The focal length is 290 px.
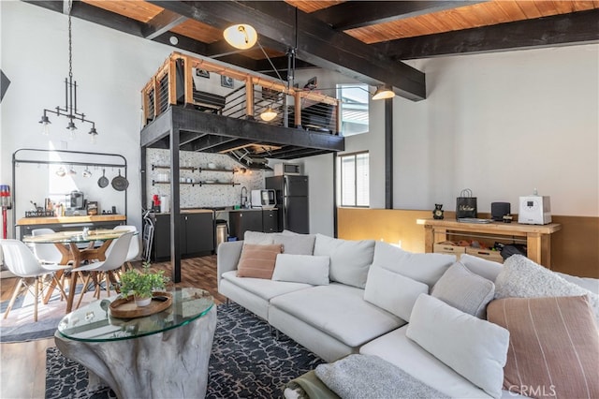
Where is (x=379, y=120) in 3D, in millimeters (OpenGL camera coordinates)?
(1652, 1633, -6008)

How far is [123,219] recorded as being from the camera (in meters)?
5.61

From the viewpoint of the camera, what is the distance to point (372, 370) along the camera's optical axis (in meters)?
1.37

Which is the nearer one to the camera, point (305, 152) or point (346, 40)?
point (346, 40)

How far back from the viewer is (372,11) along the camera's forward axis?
304 cm

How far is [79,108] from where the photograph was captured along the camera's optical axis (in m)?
5.51

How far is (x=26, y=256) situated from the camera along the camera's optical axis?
10.4 feet

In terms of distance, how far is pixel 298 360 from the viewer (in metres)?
2.29

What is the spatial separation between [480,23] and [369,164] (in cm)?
306

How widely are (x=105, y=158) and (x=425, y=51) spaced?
6.02 meters

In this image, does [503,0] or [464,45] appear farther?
[464,45]

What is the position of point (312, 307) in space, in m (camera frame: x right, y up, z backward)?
(0.10, -0.83, -2.23)

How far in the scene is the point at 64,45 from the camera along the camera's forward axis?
5.38 metres

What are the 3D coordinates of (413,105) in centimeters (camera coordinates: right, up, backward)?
(212, 175, -542)

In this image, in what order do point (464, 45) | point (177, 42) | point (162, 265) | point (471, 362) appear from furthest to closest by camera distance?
point (177, 42), point (162, 265), point (464, 45), point (471, 362)

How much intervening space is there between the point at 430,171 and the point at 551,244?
2009 millimetres

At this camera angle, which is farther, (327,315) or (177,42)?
(177,42)

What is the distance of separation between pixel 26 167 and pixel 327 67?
5429 millimetres

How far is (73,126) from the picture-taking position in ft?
14.6

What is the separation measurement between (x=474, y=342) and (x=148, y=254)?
5.73 m

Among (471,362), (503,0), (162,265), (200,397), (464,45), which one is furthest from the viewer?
(162,265)

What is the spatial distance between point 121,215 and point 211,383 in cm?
470

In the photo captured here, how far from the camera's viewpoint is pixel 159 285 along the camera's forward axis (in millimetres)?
2033
